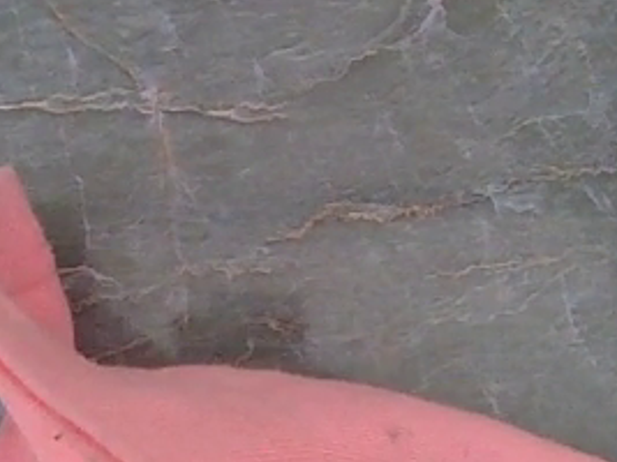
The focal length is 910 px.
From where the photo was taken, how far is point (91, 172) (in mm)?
199

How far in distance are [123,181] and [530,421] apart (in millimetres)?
103

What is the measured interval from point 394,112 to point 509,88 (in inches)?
1.05

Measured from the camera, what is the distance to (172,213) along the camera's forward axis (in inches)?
7.83

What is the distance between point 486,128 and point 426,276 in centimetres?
3.6

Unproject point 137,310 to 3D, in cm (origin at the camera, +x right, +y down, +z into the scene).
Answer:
(-3.8, 1.7, 19.6)

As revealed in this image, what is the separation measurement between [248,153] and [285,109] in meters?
0.01

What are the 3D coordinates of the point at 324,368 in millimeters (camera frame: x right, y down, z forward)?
(3, 30, 197)

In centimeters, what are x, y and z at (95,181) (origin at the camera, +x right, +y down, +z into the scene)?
(-4.8, -1.1, 19.8)

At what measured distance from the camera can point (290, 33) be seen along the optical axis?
20.6 centimetres

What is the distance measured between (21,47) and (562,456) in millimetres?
146

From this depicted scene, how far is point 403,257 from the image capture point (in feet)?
0.66

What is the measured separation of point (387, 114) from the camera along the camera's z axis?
8.09 inches

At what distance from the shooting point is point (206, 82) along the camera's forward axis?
0.667ft

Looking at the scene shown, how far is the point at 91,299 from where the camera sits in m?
0.20

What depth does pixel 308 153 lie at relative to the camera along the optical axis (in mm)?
203

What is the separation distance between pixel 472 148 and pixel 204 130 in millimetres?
60

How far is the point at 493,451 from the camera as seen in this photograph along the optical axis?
18.2 cm
